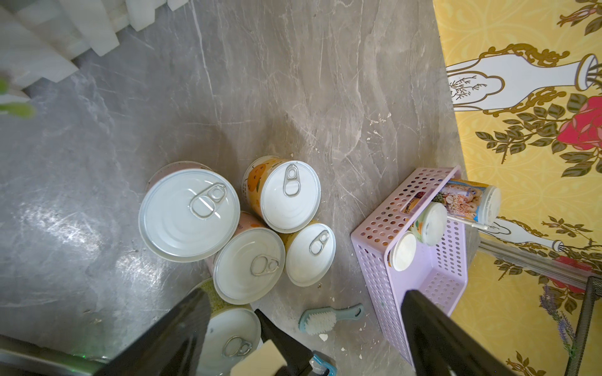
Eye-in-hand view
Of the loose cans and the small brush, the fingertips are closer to the loose cans.
